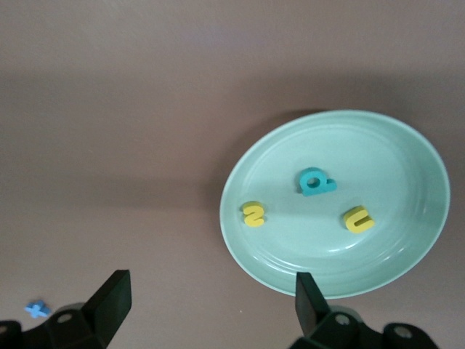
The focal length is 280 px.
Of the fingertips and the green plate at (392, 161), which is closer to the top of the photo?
The green plate at (392, 161) is closer to the top edge than the fingertips.
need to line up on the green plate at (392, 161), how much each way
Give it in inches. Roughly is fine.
Shift 6 inches to the right and 2 inches up.
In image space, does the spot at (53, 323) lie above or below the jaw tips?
The spot at (53, 323) appears below the jaw tips in the photo.
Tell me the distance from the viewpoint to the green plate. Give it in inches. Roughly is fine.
Close to 10 inches.
